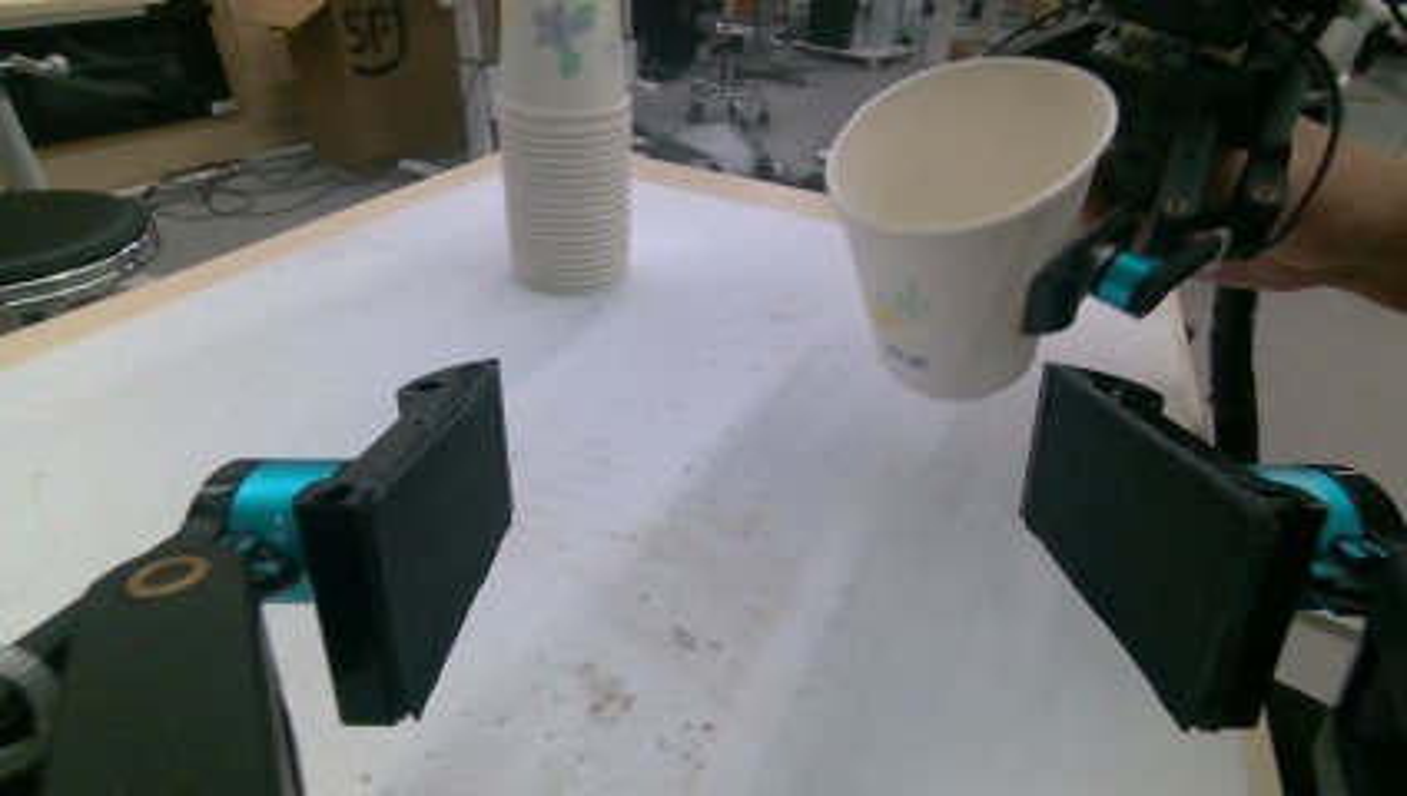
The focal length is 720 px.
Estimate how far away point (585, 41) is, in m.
0.35
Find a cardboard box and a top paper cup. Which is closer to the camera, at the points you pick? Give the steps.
Cardboard box: at (373, 54), depth ≈ 221.7 cm
Top paper cup: at (565, 41), depth ≈ 34.7 cm
Compare the depths: 34.7 < 221.7
Answer: top paper cup
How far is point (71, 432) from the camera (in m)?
0.29
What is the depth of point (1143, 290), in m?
0.19
